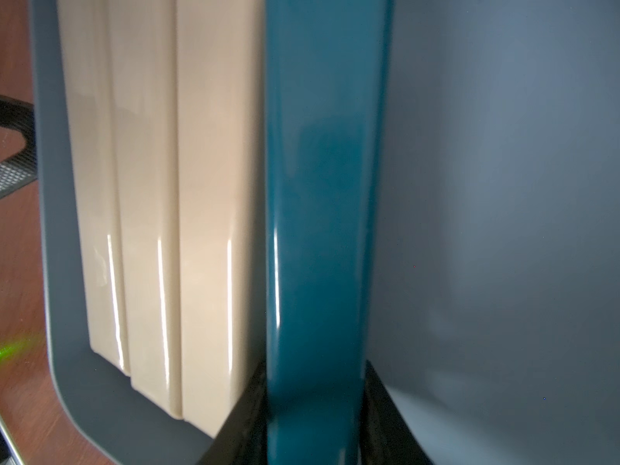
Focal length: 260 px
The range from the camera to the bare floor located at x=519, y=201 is 2.9 inches.
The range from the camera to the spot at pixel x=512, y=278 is 3.1 inches.
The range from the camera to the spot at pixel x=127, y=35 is 3.3 inches.
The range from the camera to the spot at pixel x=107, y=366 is 5.1 inches.
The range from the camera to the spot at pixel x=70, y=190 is 4.5 inches.
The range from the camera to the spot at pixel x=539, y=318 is 3.0 inches.
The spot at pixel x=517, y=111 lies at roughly 2.8 inches from the camera.
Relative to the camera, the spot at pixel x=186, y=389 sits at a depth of 3.8 inches.
